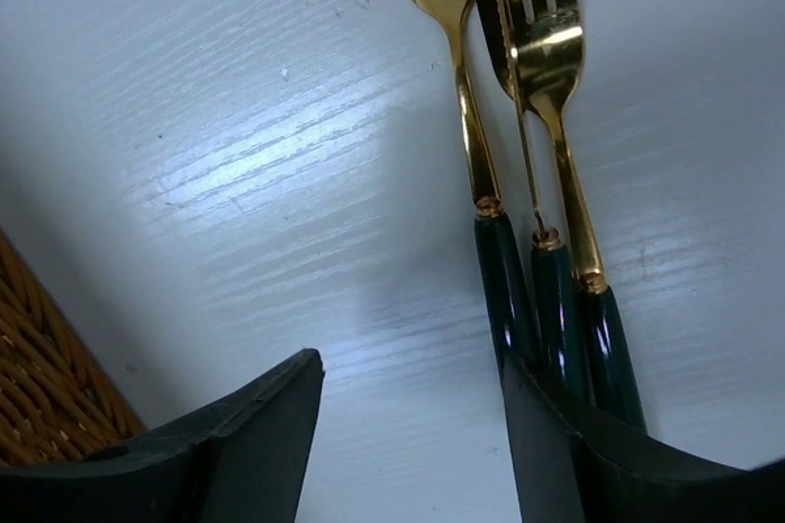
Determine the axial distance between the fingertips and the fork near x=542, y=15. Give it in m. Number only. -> 0.053
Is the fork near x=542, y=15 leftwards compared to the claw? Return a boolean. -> false
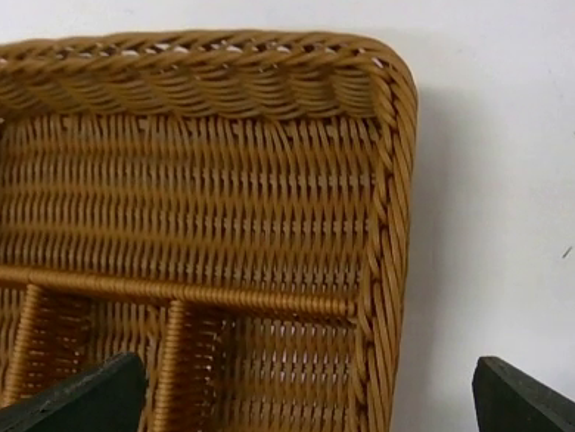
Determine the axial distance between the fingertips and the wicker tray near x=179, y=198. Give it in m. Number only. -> 0.178
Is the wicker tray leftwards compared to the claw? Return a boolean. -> true
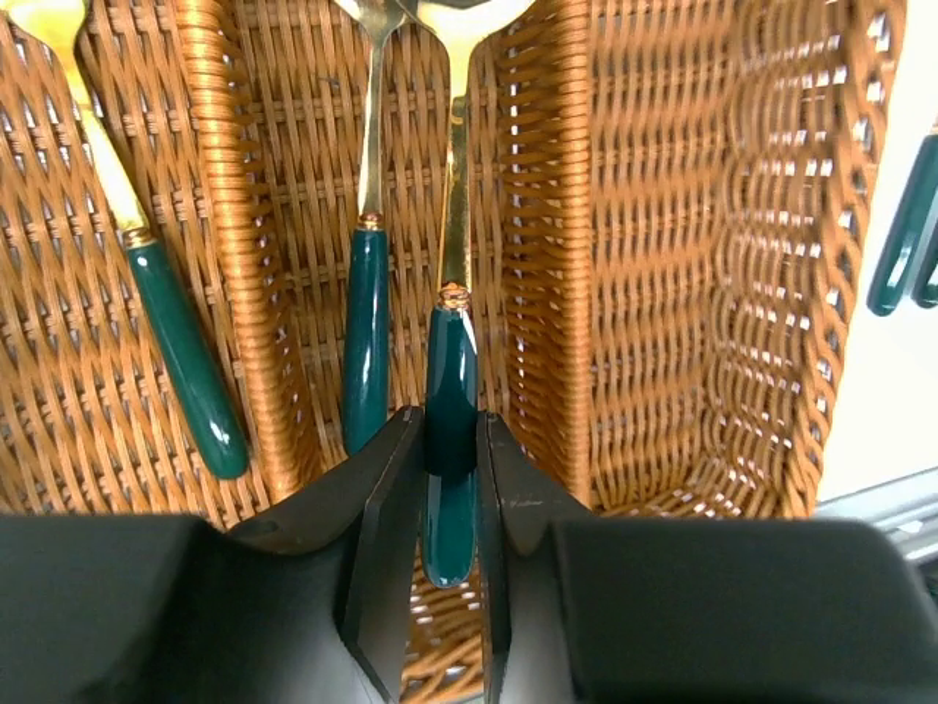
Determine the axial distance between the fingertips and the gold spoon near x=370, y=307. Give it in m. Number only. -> 0.045
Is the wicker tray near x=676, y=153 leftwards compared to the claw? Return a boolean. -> false
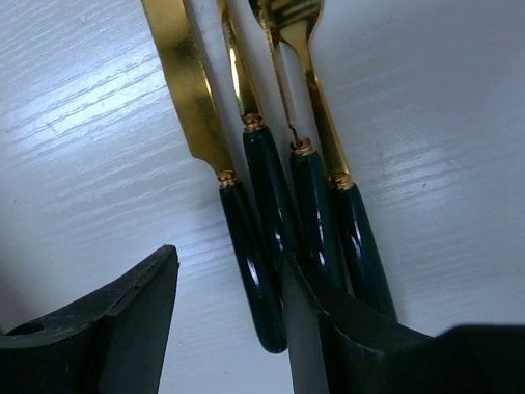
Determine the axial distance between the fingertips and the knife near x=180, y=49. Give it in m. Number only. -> 0.047
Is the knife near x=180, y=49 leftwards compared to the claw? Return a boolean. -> true
